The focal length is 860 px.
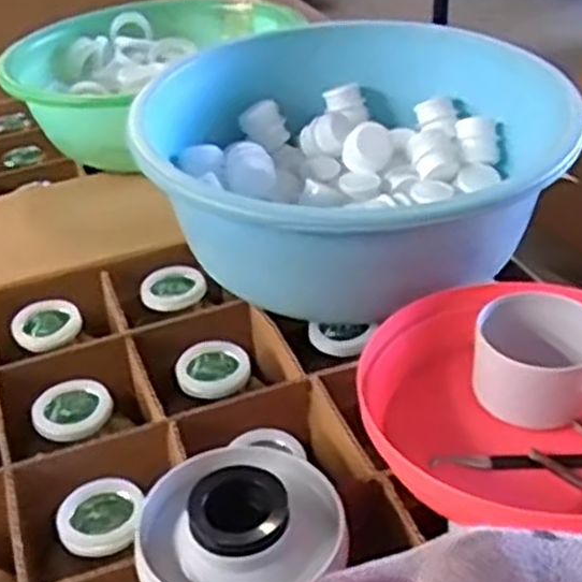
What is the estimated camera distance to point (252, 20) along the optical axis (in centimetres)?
114.1

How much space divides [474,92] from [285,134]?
18.8cm

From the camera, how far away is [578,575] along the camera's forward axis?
238 millimetres

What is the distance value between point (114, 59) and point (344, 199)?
477mm

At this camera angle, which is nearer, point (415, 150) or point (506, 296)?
point (506, 296)

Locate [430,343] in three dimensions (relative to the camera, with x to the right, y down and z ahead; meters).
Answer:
(0.101, 0.038, 0.621)

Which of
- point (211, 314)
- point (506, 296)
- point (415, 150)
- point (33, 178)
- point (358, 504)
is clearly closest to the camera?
point (358, 504)

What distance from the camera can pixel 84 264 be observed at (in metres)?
0.773

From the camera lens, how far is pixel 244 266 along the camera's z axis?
26.50 inches

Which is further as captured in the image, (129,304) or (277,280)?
(129,304)

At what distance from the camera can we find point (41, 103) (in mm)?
952

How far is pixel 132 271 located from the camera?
0.779 meters

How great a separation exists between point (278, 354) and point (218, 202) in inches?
5.57

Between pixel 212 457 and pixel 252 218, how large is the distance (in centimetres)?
17.6

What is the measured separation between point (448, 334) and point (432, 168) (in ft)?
0.690

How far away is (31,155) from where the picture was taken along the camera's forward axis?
3.543 feet

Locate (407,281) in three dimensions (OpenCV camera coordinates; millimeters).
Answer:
(91, -7, 673)

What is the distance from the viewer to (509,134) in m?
0.808

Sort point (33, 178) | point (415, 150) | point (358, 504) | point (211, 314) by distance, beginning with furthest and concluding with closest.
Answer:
1. point (33, 178)
2. point (415, 150)
3. point (211, 314)
4. point (358, 504)

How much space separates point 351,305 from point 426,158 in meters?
0.189

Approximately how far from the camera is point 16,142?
111.0 cm

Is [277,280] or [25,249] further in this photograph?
[25,249]

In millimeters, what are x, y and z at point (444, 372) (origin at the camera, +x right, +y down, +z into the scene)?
(110, 58, 615)
